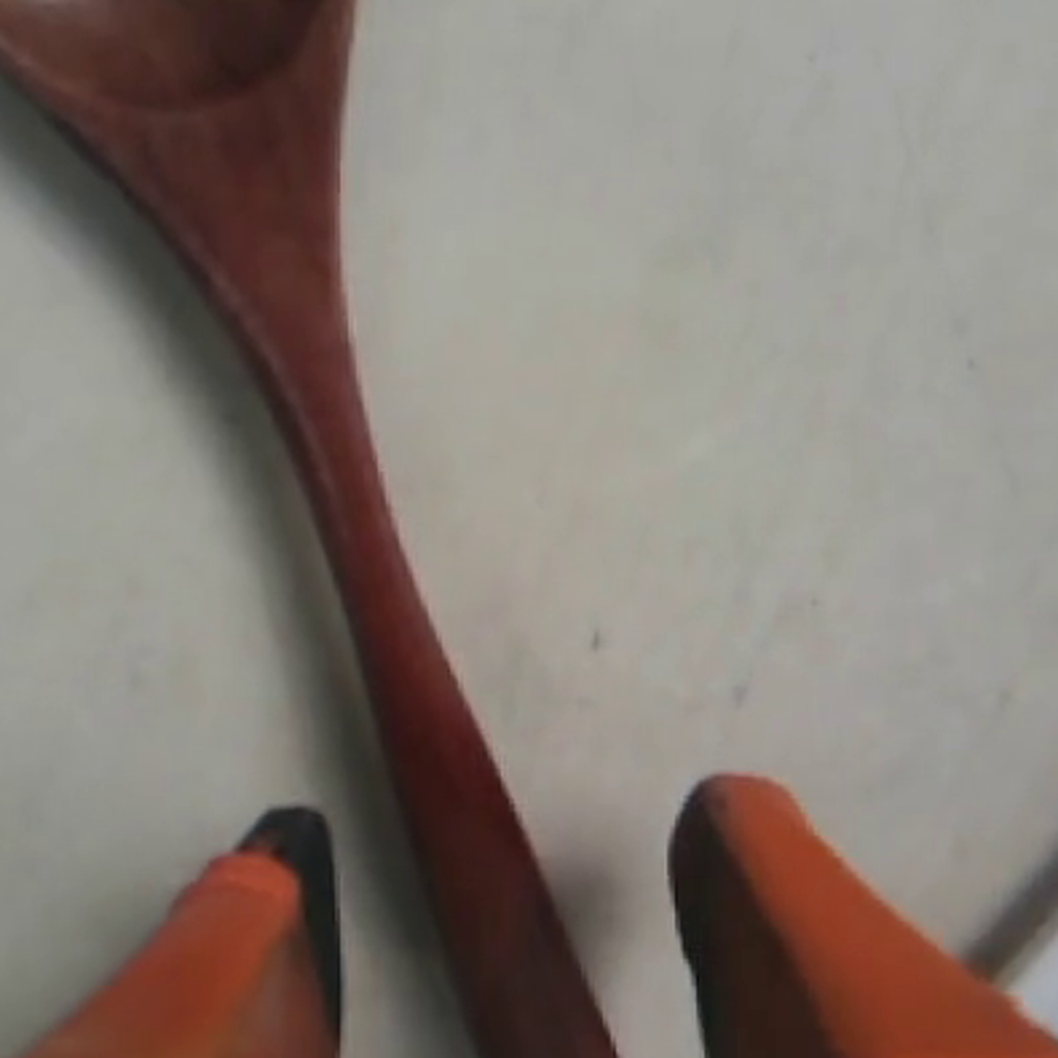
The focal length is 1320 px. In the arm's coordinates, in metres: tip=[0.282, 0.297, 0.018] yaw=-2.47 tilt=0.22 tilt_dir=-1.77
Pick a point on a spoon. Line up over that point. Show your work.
Spoon: pixel (196, 70)
Going straight down, the gripper lands at: (488, 834)
Offset right in the image ≈ -0.028 m
Offset up in the image ≈ 0.073 m
Image right, in the arm's axes = (cos(yaw), sin(yaw)) = (cos(-2.47), sin(-2.47)) = (-0.783, -0.622)
Image up, in the arm's axes = (-sin(yaw), cos(yaw)) = (0.622, -0.783)
Move = offset right × image right + offset up × image up = -0.028 × (-0.783, -0.622) + 0.073 × (0.622, -0.783) = (0.067, -0.040) m
New position = tip + move = (0.282, 0.297) + (0.067, -0.040) = (0.349, 0.257) m
Length of the move = √(0.067² + (-0.040)²) = 0.078 m
Already lined up (within 0.02 m)? 0.078 ≥ 0.02, so no
